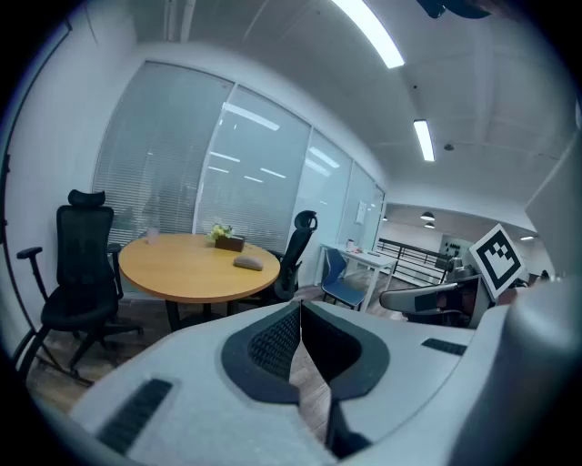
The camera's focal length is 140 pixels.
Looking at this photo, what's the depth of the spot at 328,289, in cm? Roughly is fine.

130

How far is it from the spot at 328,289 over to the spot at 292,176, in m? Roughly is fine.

1.38

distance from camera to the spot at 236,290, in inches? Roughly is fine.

19

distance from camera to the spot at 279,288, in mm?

1065

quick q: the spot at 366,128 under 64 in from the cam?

Nope

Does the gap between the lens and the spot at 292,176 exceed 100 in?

Nope

